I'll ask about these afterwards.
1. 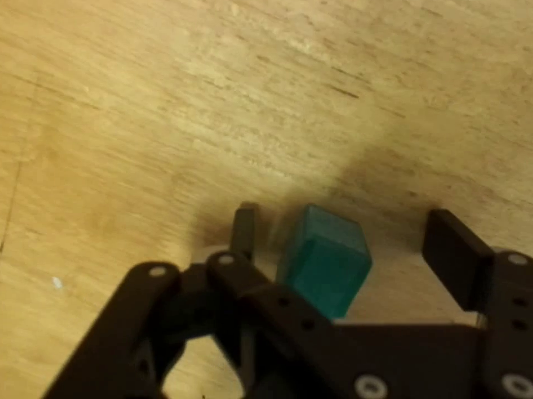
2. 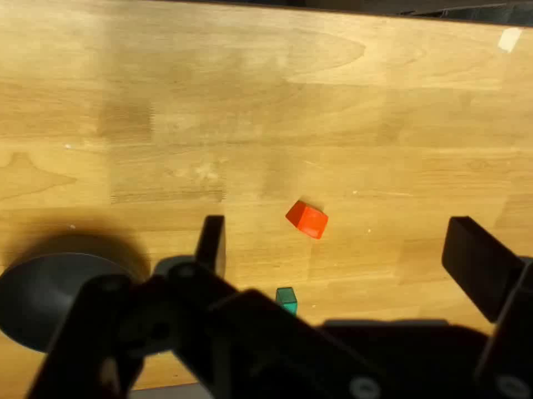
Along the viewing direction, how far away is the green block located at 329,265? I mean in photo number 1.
5.3 inches
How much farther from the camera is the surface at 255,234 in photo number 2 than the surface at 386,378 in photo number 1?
18.8 inches
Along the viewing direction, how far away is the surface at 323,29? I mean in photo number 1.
5.6 inches
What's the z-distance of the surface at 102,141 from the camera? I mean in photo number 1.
6.4 inches
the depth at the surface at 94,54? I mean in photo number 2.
15.2 inches
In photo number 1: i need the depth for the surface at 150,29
5.8 inches
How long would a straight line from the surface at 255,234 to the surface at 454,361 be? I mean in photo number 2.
18.4 inches
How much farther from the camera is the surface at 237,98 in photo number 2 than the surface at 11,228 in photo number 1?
10.1 inches
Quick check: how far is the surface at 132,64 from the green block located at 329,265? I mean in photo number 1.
4.1 inches
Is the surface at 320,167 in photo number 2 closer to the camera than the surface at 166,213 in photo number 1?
no
